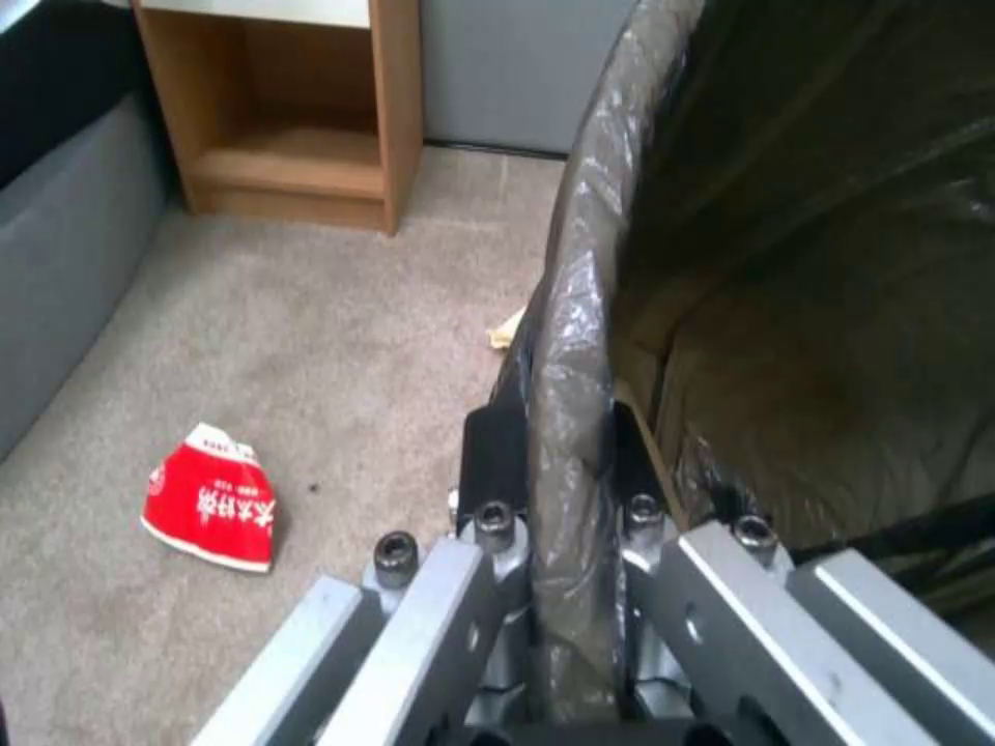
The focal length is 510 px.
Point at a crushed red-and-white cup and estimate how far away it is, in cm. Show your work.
Location: (214, 511)
Edge pixels: (149, 475), (275, 512)
Span in the image = √((275 - 149)² + (512 - 475)²) = 131 px
Physical span ≈ 15.5 cm
Depth = focal length × physical span / span in the image = 510 × 15.5 / 131 = 60.3 cm
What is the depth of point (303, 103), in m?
1.15
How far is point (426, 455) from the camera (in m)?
0.67
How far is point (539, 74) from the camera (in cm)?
108.7
